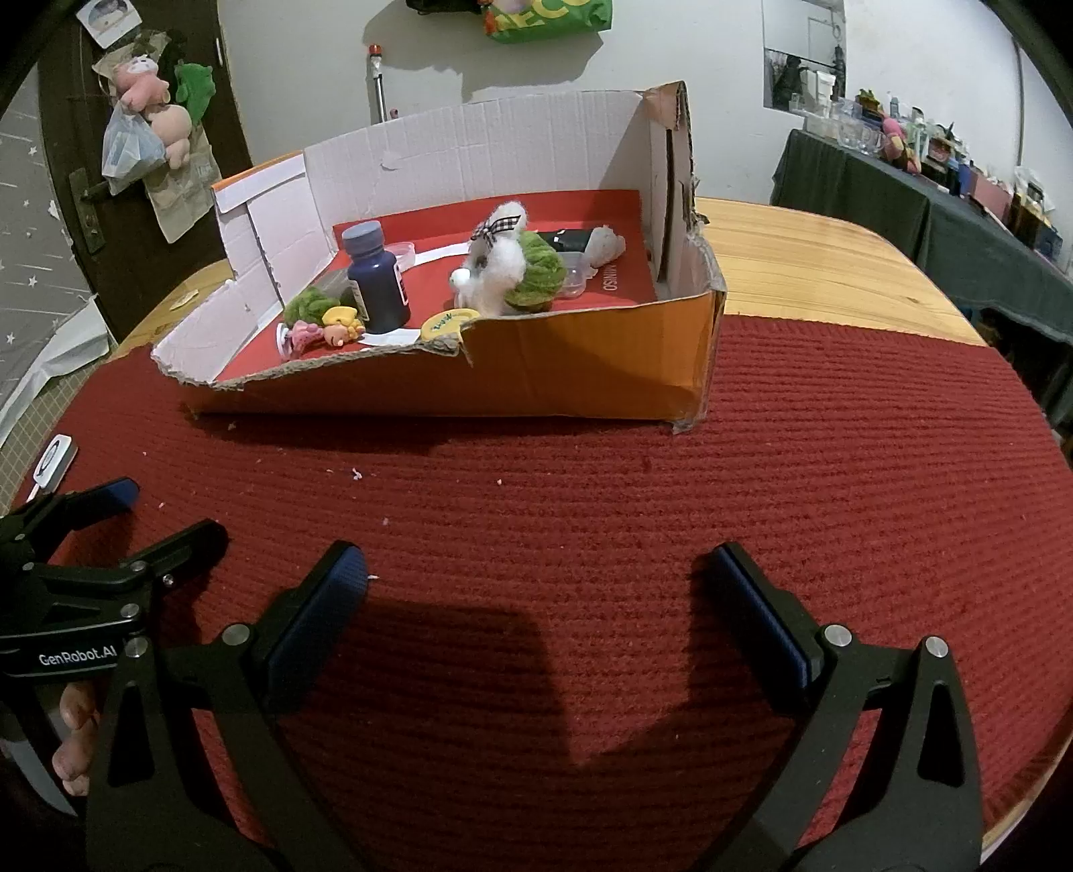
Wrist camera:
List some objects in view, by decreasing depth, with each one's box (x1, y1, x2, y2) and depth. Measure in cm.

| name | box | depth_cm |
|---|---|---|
| clear plastic cup | [385, 242, 416, 272] | 27.7 |
| clear plastic cup | [557, 252, 597, 299] | 20.3 |
| green plush toy | [283, 286, 340, 328] | 19.8 |
| yellow toy figurine | [321, 306, 365, 347] | 19.3 |
| dark blue bottle | [342, 221, 410, 334] | 18.7 |
| green plush toy | [505, 230, 566, 313] | 18.0 |
| orange cardboard box | [154, 83, 726, 428] | 11.6 |

